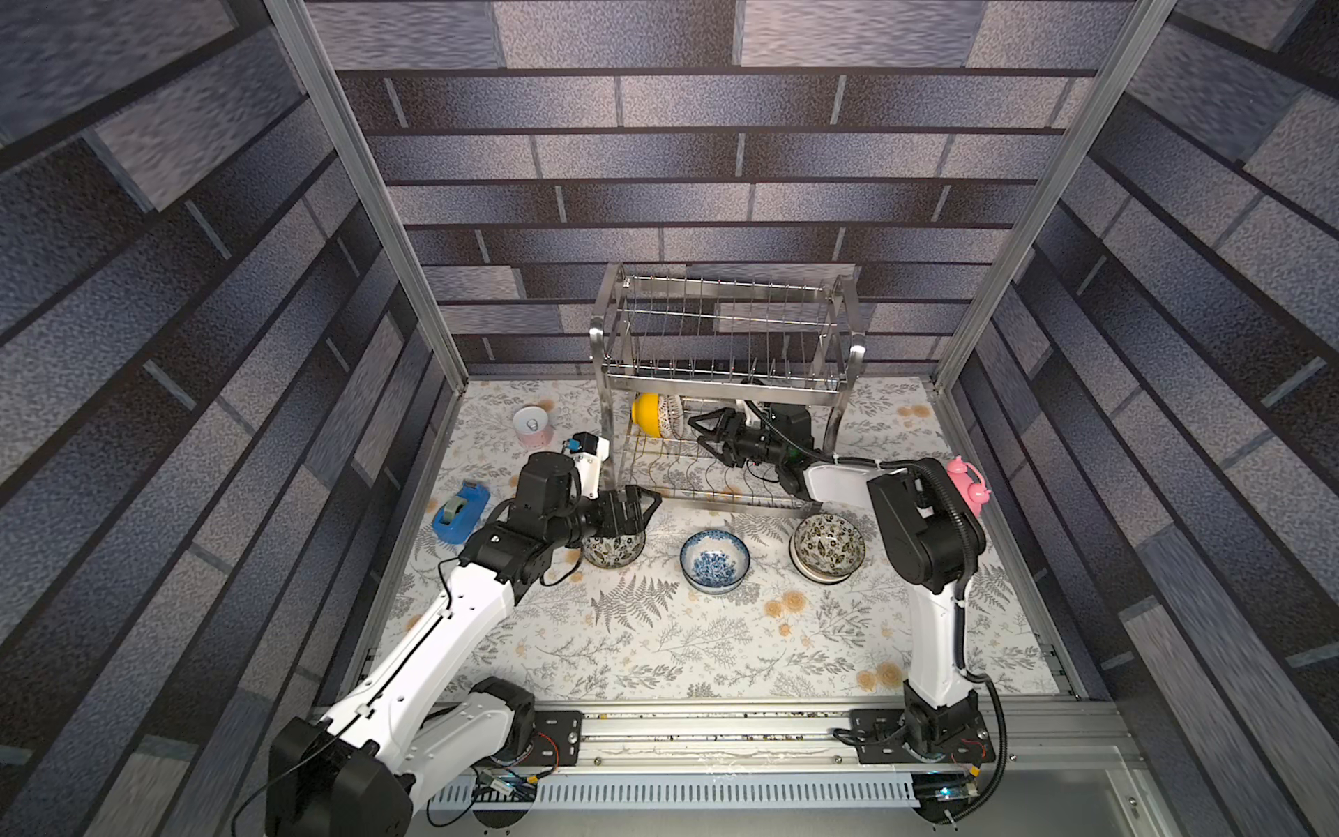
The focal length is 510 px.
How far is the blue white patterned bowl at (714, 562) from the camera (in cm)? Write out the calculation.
Real span ≈ 12.0 cm
Endpoints: (680, 562), (749, 562)
Span in the image = 749 - 680 = 69 px
Distance from the camera = focal length * real span / span in the image = 510 * 12.0 / 69 = 88.7 cm
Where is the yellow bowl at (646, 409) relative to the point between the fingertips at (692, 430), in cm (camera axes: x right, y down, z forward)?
-9.1, -4.2, 6.7
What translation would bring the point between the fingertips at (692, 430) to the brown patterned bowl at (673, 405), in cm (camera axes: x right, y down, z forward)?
-3.7, -5.3, 15.2
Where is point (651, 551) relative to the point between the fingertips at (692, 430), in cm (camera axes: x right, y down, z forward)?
-7.8, 22.7, -0.7
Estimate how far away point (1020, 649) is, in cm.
84.2
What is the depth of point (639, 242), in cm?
100.8
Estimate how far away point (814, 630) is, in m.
0.862
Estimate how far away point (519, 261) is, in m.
1.037
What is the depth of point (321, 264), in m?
0.791
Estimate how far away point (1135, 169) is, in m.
0.747
